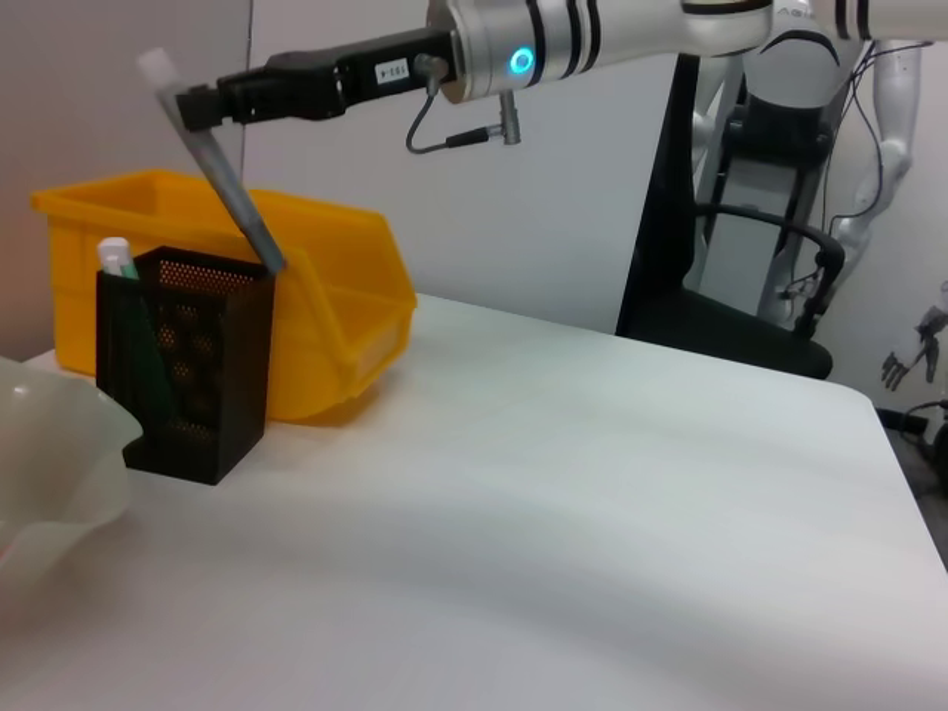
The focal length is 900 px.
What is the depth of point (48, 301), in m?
0.669
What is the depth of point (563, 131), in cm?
84.6
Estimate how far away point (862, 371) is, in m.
2.681
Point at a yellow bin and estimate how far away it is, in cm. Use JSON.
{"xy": [347, 299], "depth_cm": 65.8}
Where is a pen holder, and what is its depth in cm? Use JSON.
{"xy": [182, 332], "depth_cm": 46.7}
